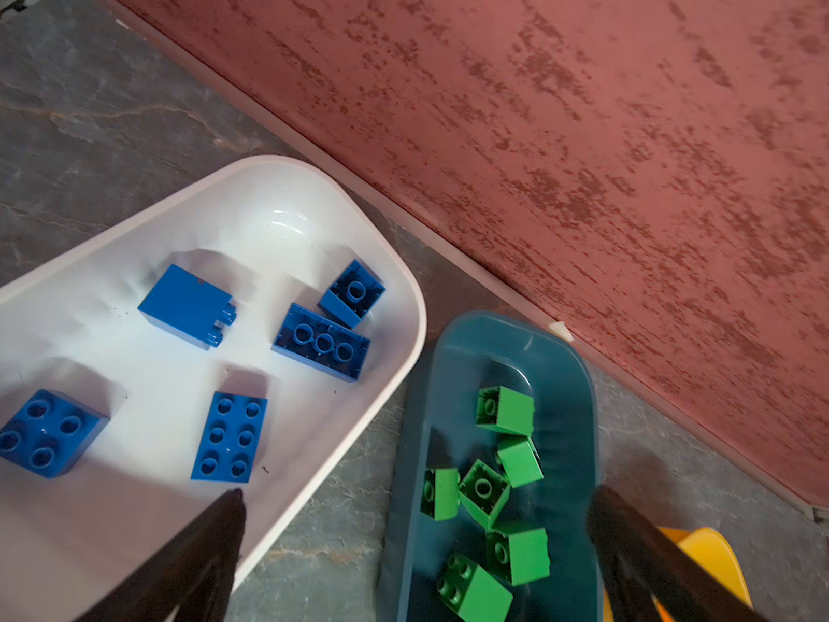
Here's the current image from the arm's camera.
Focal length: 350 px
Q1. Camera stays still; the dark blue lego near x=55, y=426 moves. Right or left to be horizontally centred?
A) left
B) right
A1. B)

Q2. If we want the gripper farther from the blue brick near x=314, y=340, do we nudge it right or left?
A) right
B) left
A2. A)

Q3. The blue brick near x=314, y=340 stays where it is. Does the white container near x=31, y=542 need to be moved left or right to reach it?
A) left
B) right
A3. B)

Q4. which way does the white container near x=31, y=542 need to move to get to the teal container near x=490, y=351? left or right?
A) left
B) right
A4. B)

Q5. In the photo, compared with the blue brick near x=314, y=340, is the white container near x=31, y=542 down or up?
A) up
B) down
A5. B)

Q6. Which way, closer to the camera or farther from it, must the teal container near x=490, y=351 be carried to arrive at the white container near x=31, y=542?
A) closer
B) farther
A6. A)

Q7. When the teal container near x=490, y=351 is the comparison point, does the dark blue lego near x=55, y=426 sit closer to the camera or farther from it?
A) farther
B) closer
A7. B)

